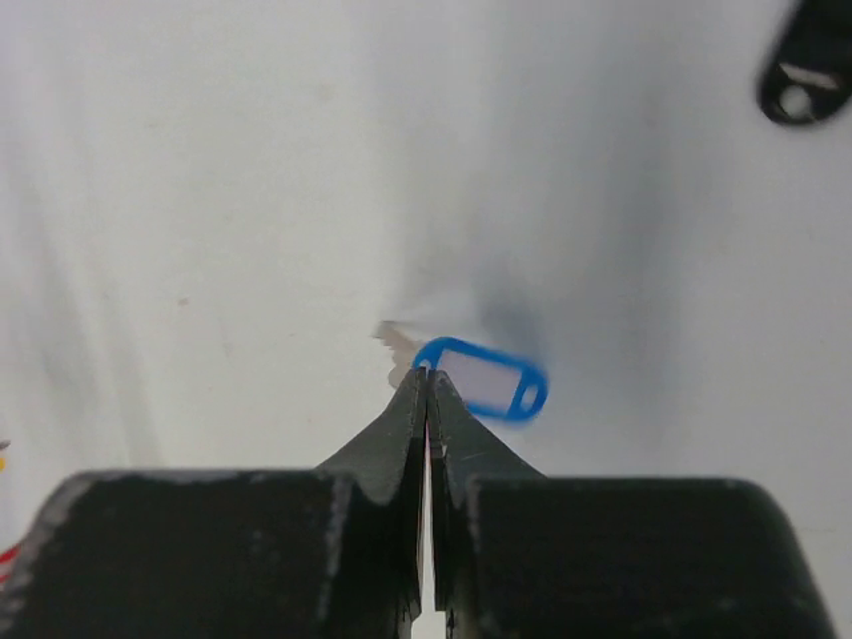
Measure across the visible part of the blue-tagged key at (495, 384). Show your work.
Real size ≈ 5.1 cm
Edges: (414, 361), (545, 399)
Size in the image = sqrt((545 - 414)^2 + (399 - 361)^2) = 136 px
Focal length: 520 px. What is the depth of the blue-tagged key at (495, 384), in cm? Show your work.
Distance = focal length * real size / size in the image = 520 * 5.1 / 136 = 19.5 cm
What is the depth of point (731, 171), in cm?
14.1
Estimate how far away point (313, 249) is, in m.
0.22
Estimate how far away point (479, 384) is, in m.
0.19
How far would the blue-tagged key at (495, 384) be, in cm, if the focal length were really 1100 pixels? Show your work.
Distance = focal length * real size / size in the image = 1100 * 5.1 / 136 = 41.2 cm
